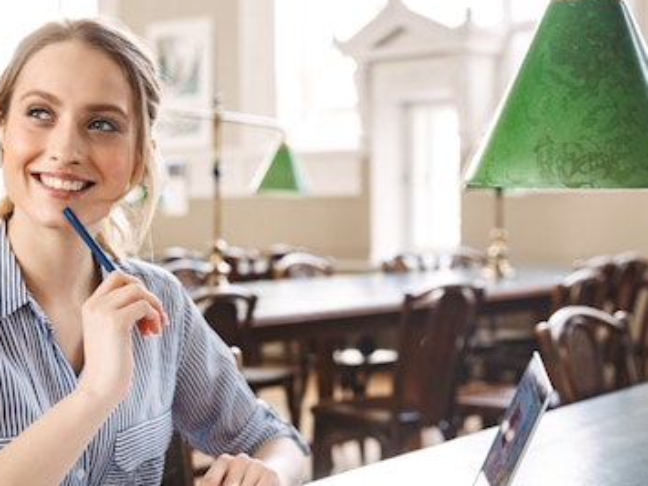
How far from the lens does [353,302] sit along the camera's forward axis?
487 cm

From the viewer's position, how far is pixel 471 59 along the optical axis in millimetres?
8513

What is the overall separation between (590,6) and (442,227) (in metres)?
7.95

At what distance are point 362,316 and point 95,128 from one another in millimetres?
3186

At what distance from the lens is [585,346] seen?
9.13ft

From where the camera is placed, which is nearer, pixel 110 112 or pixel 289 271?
pixel 110 112

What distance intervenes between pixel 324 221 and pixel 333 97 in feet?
3.25

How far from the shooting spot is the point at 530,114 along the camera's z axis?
1.32 metres

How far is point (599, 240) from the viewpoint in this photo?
8.25 metres

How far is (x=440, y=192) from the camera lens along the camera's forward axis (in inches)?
365

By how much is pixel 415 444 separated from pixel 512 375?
2.42 m

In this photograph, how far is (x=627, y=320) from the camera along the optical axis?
290 cm

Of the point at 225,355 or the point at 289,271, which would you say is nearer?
the point at 225,355

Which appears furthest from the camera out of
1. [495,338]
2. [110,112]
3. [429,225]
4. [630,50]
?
[429,225]

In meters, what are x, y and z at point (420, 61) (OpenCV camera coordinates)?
(0.69, -1.30, 8.81)

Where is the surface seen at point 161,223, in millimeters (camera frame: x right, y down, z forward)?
(-1437, -170, 10773)

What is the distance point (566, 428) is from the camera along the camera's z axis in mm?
2155

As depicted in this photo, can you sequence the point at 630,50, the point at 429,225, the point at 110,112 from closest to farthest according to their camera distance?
the point at 630,50 < the point at 110,112 < the point at 429,225

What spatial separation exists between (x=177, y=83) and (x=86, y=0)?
5.08 feet

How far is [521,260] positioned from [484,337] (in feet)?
7.98

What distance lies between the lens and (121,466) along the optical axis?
161 centimetres

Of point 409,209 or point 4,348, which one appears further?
point 409,209

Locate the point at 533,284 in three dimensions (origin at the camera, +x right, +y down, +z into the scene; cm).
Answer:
(102, 20, 600)
